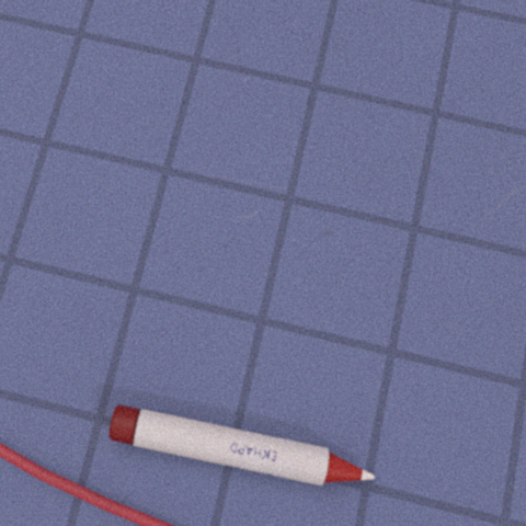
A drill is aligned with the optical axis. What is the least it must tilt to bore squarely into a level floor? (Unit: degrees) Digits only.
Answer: 15
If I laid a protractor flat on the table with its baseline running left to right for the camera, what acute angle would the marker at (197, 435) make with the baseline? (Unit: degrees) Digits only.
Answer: 10
